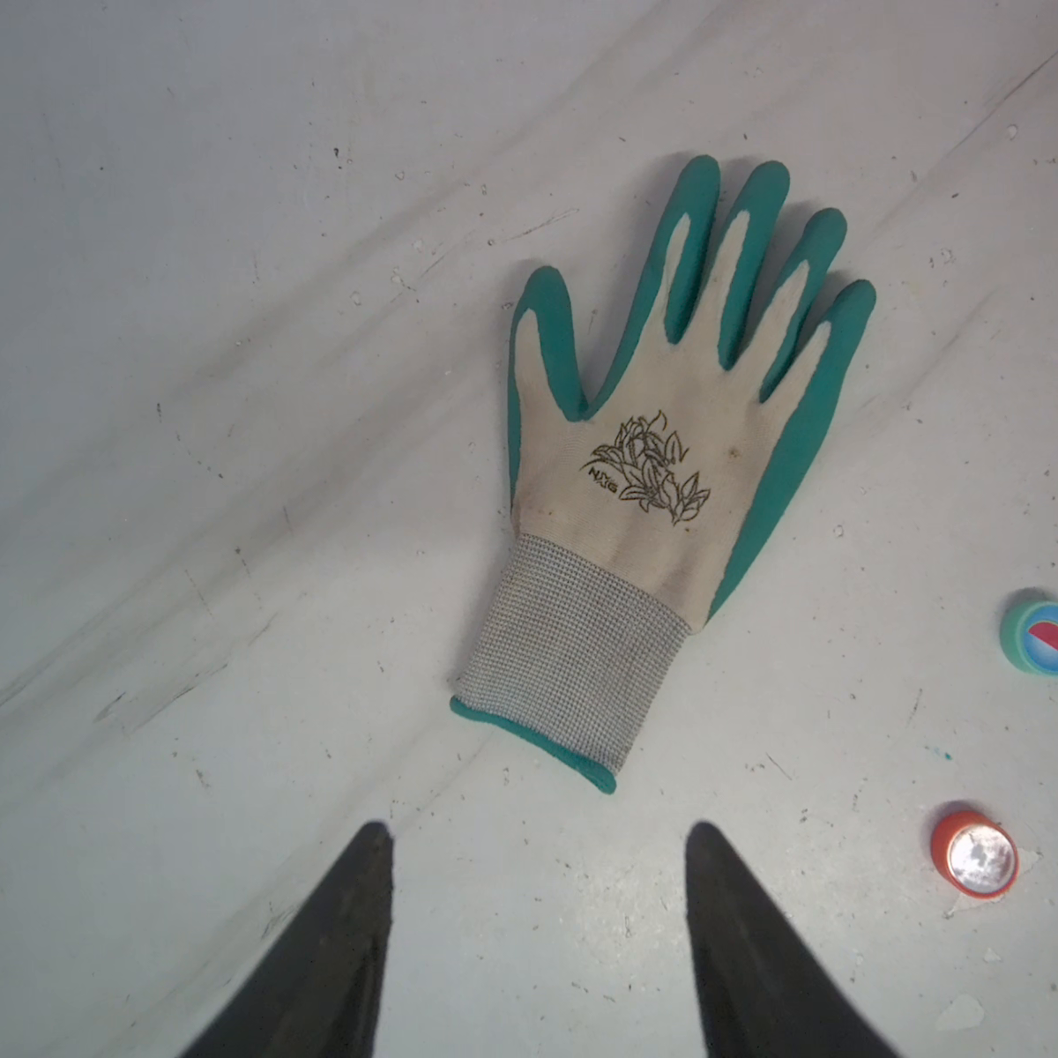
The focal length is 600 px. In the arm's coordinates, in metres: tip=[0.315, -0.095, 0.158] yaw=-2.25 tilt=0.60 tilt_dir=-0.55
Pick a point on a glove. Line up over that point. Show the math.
Glove: pixel (638, 476)
Going straight down, the gripper lands at: (575, 709)
Gap right in the picture: about 0.025 m
Gap up in the picture: about 0.083 m
Picture right, in the arm's axes = (cos(yaw), sin(yaw)) = (cos(-2.25), sin(-2.25)) = (-0.628, -0.778)
Picture up, in the arm's axes = (-sin(yaw), cos(yaw)) = (0.778, -0.628)
Move = gap right * picture right + gap up * picture up = 0.025 * (-0.628, -0.778) + 0.083 * (0.778, -0.628) = (0.049, -0.072) m
New position = tip + move = (0.315, -0.095) + (0.049, -0.072) = (0.364, -0.167) m
Length of the move = sqrt(0.049^2 + (-0.072)^2) = 0.087 m
Lined up before moving (within 0.02 m)? 0.087 >= 0.02, so no
